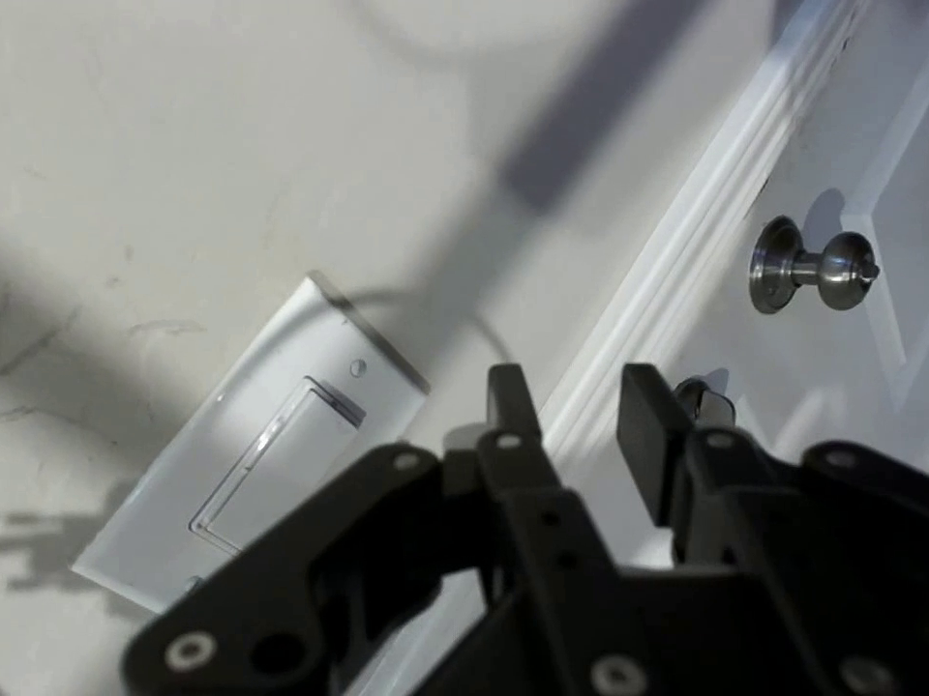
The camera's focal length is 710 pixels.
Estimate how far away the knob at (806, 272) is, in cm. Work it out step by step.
Physical size ~ 8.0 cm
Edge pixels: (751, 259), (870, 287)
Apparent size = sqrt((870 - 751)**2 + (287 - 259)**2) = 122 px
Depth = focal length * physical size / apparent size = 710 * 8.0 / 122 = 46.6 cm
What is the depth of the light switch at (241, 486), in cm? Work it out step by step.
Physical size ~ 13.0 cm
Edge pixels: (140, 606), (374, 331)
Apparent size = sqrt((374 - 140)**2 + (606 - 331)**2) = 361 px
Depth = focal length * physical size / apparent size = 710 * 13.0 / 361 = 25.6 cm
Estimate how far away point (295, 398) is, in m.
0.265
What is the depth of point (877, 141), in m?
0.599
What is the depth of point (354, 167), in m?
0.268
